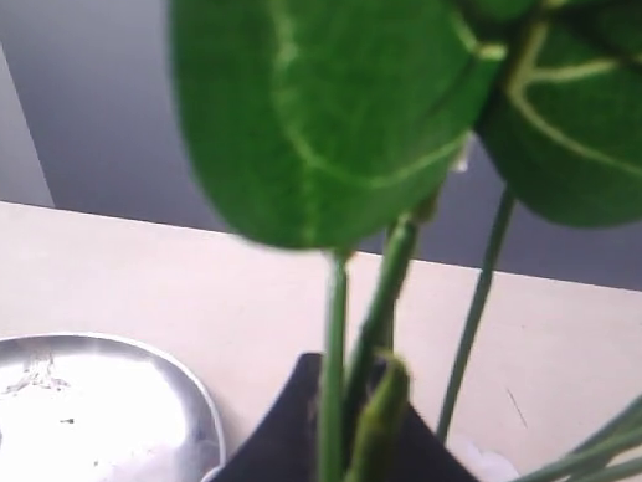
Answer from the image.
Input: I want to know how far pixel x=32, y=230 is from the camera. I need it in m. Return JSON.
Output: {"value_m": 0.575}
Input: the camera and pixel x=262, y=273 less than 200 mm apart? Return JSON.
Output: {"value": false}
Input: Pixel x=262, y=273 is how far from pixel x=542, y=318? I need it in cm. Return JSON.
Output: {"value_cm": 20.4}
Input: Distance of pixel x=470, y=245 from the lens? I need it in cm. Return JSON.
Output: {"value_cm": 80.7}
